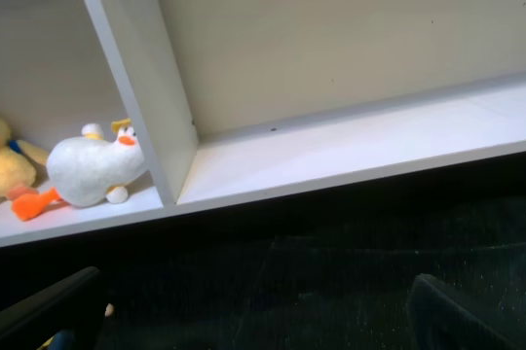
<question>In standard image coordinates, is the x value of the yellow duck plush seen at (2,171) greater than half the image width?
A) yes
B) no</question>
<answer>B)</answer>
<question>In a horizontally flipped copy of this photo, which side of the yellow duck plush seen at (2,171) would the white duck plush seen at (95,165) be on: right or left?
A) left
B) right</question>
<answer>A)</answer>
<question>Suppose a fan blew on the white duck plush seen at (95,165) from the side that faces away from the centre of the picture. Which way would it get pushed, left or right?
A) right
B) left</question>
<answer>A)</answer>
